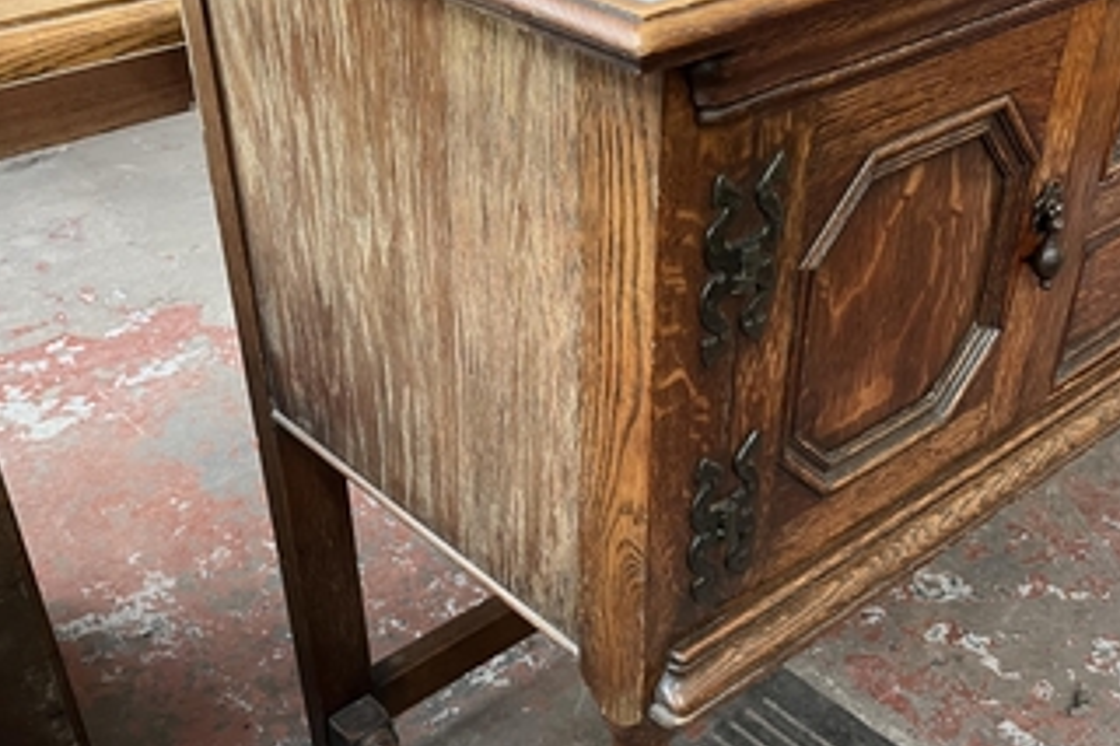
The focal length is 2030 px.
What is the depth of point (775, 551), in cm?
162.9
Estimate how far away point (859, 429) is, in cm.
165.5
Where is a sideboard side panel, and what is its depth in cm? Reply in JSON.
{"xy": [414, 236], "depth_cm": 158.1}
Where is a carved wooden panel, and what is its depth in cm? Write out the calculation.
Position in the image: (904, 292)
Endpoints: (817, 488), (995, 106)
Apparent size = √((995 − 817)² + (488 − 106)²) = 421 px
True size ≈ 33.4 cm
Depth = focal length × true size / apparent size = 2030 × 33.4 / 421 = 161.0 cm
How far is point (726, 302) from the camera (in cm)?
143.7
